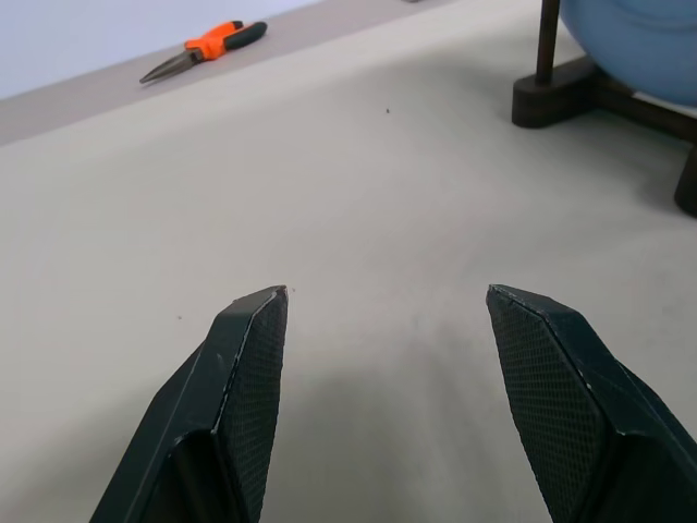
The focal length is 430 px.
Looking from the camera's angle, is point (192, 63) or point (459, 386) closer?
point (459, 386)

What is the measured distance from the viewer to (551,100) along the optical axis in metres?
0.211

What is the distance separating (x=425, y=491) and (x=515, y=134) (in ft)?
0.594

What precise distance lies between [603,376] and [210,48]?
478mm

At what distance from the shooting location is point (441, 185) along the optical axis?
0.193 metres

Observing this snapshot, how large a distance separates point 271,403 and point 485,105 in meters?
0.219

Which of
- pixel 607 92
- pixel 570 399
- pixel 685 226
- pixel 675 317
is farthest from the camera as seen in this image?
pixel 607 92

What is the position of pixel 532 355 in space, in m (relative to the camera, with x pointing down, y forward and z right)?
(0.018, 0.080, 0.034)

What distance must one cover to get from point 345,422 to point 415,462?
2.1 cm

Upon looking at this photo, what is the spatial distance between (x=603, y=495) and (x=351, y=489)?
0.058 metres

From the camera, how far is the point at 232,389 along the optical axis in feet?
0.210

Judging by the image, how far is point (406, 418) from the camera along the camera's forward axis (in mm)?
113

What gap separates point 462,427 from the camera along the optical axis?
10.9 cm

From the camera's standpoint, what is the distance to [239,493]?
0.064m

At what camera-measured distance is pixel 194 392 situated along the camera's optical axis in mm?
64

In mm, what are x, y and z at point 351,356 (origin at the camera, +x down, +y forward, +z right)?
(28, 129, 1)

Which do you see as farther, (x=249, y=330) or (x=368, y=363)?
(x=368, y=363)

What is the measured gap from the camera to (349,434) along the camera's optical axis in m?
0.112

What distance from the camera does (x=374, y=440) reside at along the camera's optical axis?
11.0 centimetres

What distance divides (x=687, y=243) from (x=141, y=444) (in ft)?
0.547

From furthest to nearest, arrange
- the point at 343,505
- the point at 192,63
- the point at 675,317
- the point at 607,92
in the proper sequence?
the point at 192,63 > the point at 607,92 > the point at 675,317 > the point at 343,505

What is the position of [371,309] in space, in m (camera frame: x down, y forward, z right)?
(0.016, 0.143, 0.008)

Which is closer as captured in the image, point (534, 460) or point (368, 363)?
point (534, 460)
